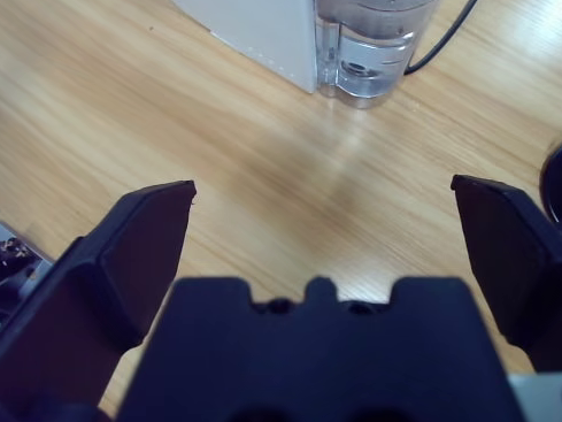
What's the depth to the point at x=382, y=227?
31.2 cm
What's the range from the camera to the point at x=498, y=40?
31.7 cm
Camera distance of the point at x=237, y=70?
34.9 cm
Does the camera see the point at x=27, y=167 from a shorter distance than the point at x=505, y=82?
No
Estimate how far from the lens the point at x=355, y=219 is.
31.6 cm
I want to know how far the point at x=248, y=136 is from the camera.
33.9 cm
